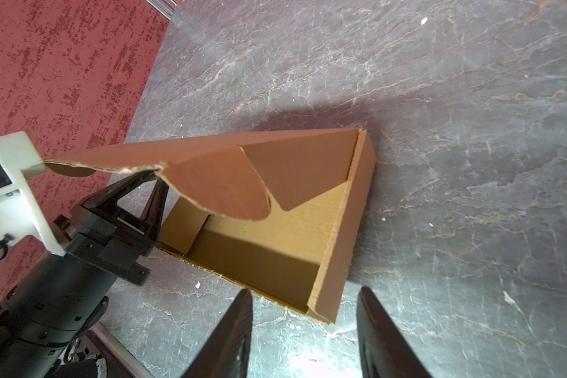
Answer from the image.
Question: Could you work out how far sideways the hand has to go to line up with the box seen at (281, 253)?
Answer: Left 1.8 cm.

Question: The box is how far from the camera?
Answer: 26.3 cm.

